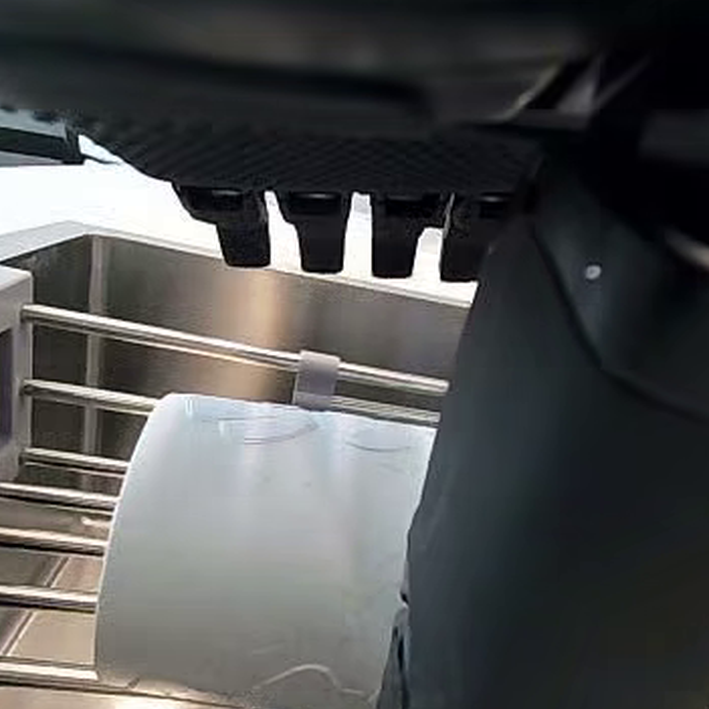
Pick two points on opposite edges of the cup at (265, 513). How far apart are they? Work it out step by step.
Physical span: about 6.2 cm
Edge pixels: (231, 699), (285, 407)
Apparent span = sqrt((285 - 231)^2 + (699 - 407)^2) = 297 px
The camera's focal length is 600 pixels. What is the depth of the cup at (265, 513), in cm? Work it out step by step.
Depth = focal length * physical span / apparent span = 600 * 6.2 / 297 = 12.5 cm
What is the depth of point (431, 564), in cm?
6.1
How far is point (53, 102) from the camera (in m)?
0.050
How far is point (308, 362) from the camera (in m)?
0.235
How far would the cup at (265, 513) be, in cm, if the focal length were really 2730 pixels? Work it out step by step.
Depth = focal length * physical span / apparent span = 2730 * 6.2 / 297 = 57.0 cm
